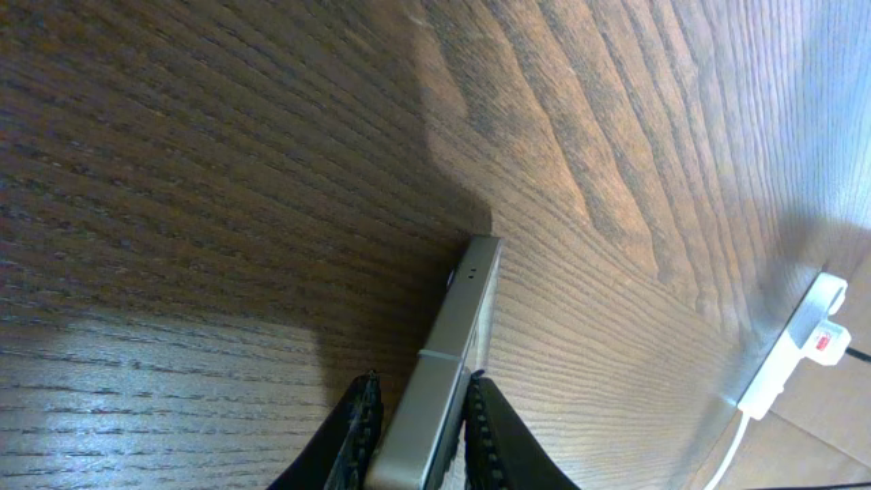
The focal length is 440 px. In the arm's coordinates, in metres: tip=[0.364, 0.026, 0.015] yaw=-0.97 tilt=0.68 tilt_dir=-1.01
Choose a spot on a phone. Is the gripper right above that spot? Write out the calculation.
Phone: pixel (455, 306)
Going straight down, the gripper lands at: (434, 402)
Gap right in the picture ≈ 0.012 m
Gap up in the picture ≈ 0.016 m
Picture right, in the arm's axes = (cos(yaw), sin(yaw)) = (cos(-0.97), sin(-0.97)) = (0.565, -0.825)
Picture up, in the arm's axes = (-sin(yaw), cos(yaw)) = (0.825, 0.565)
Move = gap right × picture right + gap up × picture up = 0.012 × (0.565, -0.825) + 0.016 × (0.825, 0.565) = (0.020, -0.001) m
Goal = tip + move = (0.364, 0.026) + (0.020, -0.001) = (0.384, 0.025) m
Distance to move = √(0.020² + (-0.001)²) = 0.02002 m
Lined up (within 0.02 m)? 0.02002 ≥ 0.02, so no
